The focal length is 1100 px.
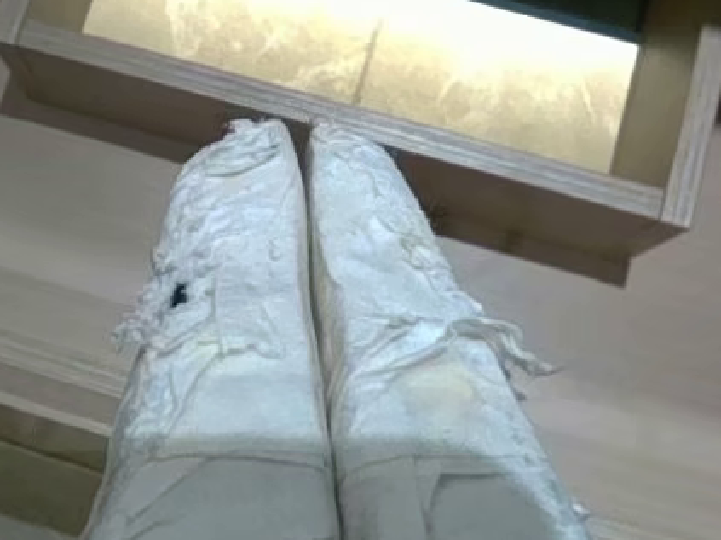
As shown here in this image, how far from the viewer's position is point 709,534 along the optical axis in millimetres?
734

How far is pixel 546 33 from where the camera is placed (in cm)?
79.0

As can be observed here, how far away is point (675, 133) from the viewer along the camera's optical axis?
25.70 inches

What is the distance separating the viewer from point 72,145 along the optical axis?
2.362 ft

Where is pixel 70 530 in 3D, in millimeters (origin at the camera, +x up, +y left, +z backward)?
(-220, 246, -918)

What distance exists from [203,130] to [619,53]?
0.299 m

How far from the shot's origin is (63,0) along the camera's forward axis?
0.676 metres

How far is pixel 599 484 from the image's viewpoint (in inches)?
28.80

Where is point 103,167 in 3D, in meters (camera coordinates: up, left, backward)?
(0.068, 0.172, -0.720)

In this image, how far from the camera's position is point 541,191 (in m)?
0.644

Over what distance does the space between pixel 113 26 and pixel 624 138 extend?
1.161ft

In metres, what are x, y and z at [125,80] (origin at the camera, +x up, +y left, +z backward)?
(0.110, 0.138, -0.628)

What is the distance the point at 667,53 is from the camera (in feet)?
2.341

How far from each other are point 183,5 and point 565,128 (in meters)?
0.276

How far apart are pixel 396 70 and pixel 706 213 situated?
0.734 ft

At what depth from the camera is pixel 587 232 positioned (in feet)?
2.296
